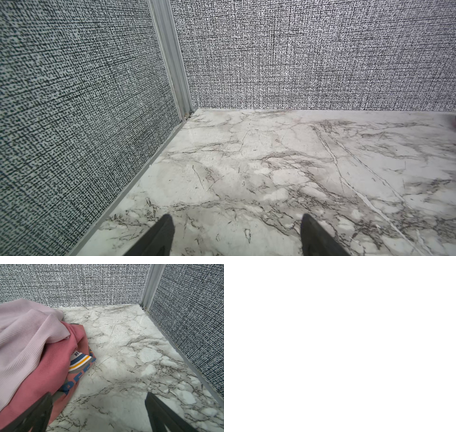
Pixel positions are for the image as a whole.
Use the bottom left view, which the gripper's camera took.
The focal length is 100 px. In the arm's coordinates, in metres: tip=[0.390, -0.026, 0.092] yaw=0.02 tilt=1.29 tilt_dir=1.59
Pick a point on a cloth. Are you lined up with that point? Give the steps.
Cloth: at (73, 381)
Spot straight below the gripper: (98, 417)
Error right in the picture ≈ -0.041 m
Error up in the picture ≈ 0.038 m
Picture right, in the arm's axes = (cos(yaw), sin(yaw)) = (cos(0.02), sin(0.02)) = (1.000, 0.020)
Picture up, in the arm's axes = (-sin(yaw), cos(yaw)) = (-0.020, 1.000)
Move = error right · picture right + error up · picture up = -0.041 · (1.000, 0.020) + 0.038 · (-0.020, 1.000) = (-0.042, 0.037) m
New position = tip + move = (0.390, -0.026) + (-0.042, 0.037) = (0.348, 0.011) m
Distance to move = √((-0.042)² + 0.037²) = 0.056 m
Lined up (within 0.02 m)? 0.056 ≥ 0.02, so no
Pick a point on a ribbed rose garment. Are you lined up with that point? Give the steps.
Ribbed rose garment: at (50, 368)
Spot straight below the gripper: (98, 417)
Error right in the picture ≈ -0.062 m
Error up in the picture ≈ 0.036 m
Picture right, in the arm's axes = (cos(yaw), sin(yaw)) = (cos(0.02), sin(0.02)) = (1.000, 0.020)
Picture up, in the arm's axes = (-sin(yaw), cos(yaw)) = (-0.020, 1.000)
Move = error right · picture right + error up · picture up = -0.062 · (1.000, 0.020) + 0.036 · (-0.020, 1.000) = (-0.063, 0.035) m
New position = tip + move = (0.390, -0.026) + (-0.063, 0.035) = (0.327, 0.009) m
Distance to move = √((-0.063)² + 0.035²) = 0.072 m
Lined up (within 0.02 m)? 0.072 ≥ 0.02, so no
